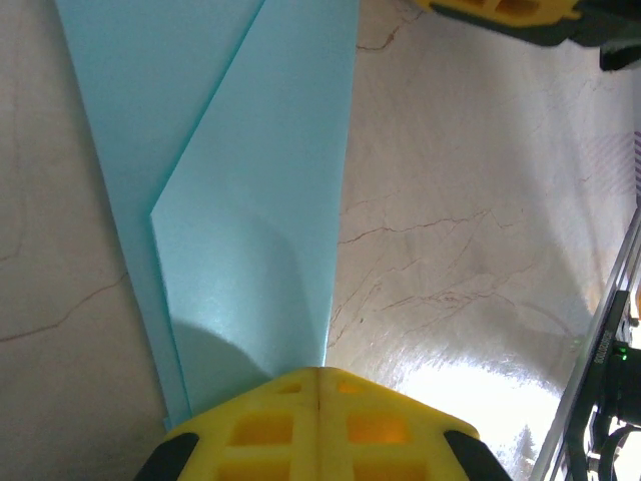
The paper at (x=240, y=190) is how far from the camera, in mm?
81 mm

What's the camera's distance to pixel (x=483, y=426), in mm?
175 mm

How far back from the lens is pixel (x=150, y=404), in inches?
2.8 in

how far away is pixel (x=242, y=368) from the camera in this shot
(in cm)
8.3 cm

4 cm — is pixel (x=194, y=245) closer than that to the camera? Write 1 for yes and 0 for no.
0

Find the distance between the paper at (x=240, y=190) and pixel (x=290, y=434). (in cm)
4.8 cm

